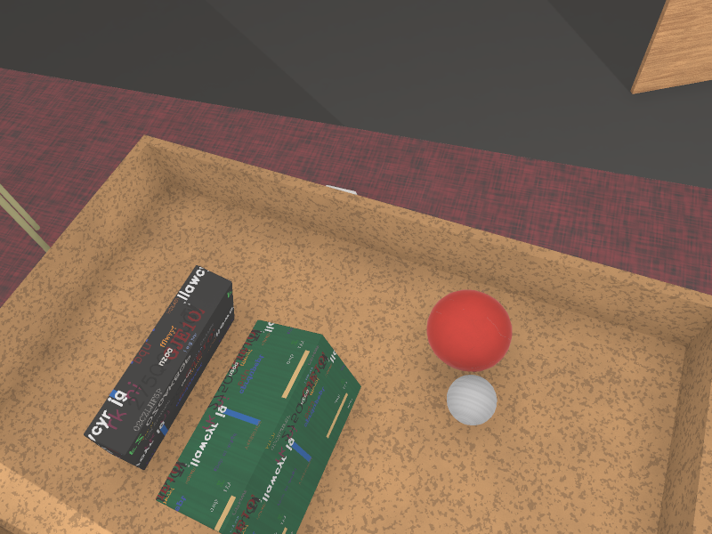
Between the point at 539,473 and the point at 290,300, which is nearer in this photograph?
the point at 539,473

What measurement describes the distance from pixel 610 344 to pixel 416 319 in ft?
0.60

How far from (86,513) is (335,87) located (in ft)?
5.03

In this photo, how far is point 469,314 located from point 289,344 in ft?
0.50

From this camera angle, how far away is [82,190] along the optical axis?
2.316 ft

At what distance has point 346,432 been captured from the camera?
51.4cm

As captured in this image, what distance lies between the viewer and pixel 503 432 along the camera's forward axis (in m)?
0.50

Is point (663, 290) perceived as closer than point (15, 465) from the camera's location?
Yes

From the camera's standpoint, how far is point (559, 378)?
0.52 m

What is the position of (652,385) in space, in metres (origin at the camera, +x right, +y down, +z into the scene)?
(0.265, 0.106, 0.513)

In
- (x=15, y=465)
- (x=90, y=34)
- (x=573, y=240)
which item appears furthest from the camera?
(x=90, y=34)

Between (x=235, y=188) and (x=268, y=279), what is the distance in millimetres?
109

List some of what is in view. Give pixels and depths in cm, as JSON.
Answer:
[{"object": "box", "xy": [264, 435], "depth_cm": 41.3}, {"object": "ball", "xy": [472, 400], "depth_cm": 47.8}]

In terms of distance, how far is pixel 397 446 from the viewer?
19.83 inches

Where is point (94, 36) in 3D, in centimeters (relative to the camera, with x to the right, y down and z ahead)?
(-93.9, -82.7, 206.6)

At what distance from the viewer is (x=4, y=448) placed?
0.53m

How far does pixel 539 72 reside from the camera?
5.788 ft

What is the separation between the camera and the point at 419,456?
0.50 meters
